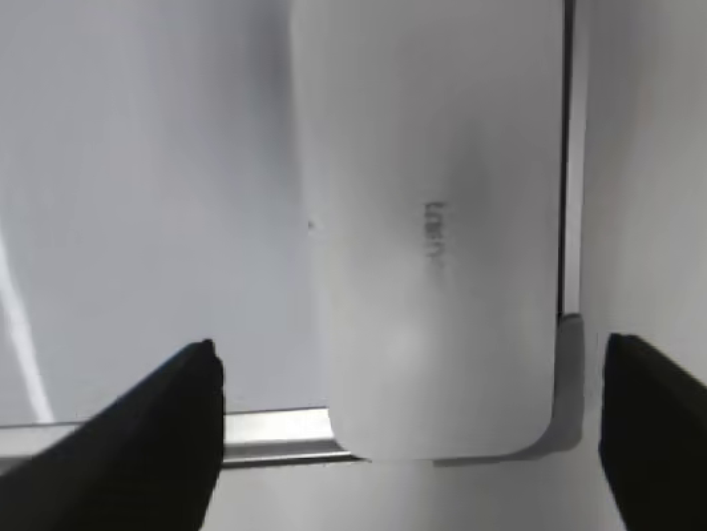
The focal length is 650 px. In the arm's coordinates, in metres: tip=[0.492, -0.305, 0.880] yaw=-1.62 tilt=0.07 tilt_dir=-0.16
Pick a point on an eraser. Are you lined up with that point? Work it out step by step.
Eraser: at (428, 204)
Spot straight below the gripper: (406, 278)
Error right in the image ≈ 0.005 m
Error up in the image ≈ 0.019 m
Image right, in the arm's axes = (cos(yaw), sin(yaw)) = (cos(-1.62), sin(-1.62)) = (-0.049, -0.999)
Image up, in the arm's axes = (-sin(yaw), cos(yaw)) = (0.999, -0.049)
Move = error right × image right + error up × image up = 0.005 × (-0.049, -0.999) + 0.019 × (0.999, -0.049) = (0.019, -0.006) m
Goal = tip + move = (0.492, -0.305) + (0.019, -0.006) = (0.511, -0.311) m
Distance to move = √(0.019² + (-0.006)²) = 0.01992 m
Lined up (within 0.02 m)? 0.01992 < 0.02, so yes
